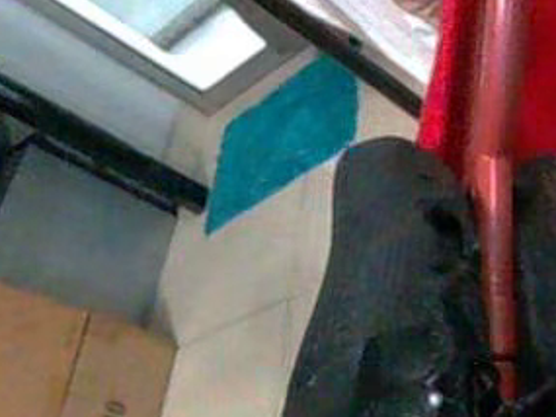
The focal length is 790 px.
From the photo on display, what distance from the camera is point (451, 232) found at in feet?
0.239

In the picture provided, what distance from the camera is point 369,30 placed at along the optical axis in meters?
0.685

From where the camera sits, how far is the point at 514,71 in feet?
0.286

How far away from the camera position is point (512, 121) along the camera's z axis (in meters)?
0.087

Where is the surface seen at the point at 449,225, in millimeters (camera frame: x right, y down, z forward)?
(16, 2, 74)

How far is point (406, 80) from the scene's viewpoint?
73.1 cm

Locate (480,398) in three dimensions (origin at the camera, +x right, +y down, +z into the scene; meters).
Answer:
(0.015, 0.014, 0.060)

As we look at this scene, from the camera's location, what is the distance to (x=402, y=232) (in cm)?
7.0

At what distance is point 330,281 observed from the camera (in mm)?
72

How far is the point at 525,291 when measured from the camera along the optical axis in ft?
0.226

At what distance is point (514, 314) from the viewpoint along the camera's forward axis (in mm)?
70

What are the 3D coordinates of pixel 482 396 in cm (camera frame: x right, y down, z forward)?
(1.6, 1.4, 6.0)
